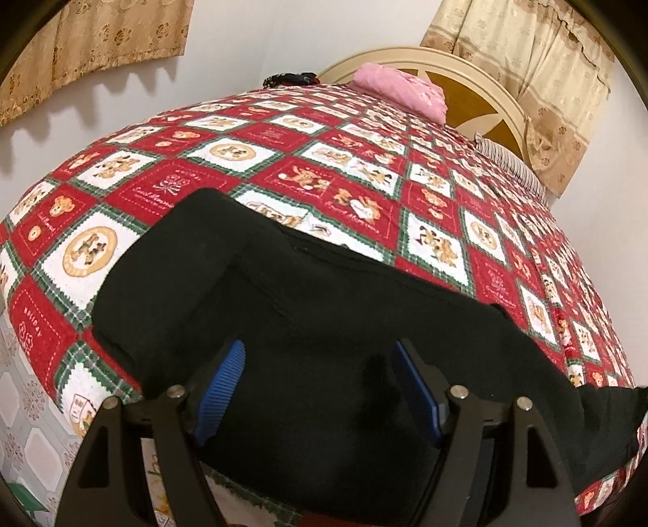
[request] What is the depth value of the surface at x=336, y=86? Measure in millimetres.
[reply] Approx. 997 millimetres.
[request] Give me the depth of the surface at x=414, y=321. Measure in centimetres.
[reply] Approx. 13.2 centimetres.
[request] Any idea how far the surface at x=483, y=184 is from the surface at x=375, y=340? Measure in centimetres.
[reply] Approx. 59.7 centimetres.
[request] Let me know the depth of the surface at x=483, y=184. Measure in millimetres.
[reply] Approx. 488 millimetres.
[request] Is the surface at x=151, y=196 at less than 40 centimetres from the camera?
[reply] Yep.
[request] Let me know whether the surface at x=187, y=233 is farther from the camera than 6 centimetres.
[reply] Yep.
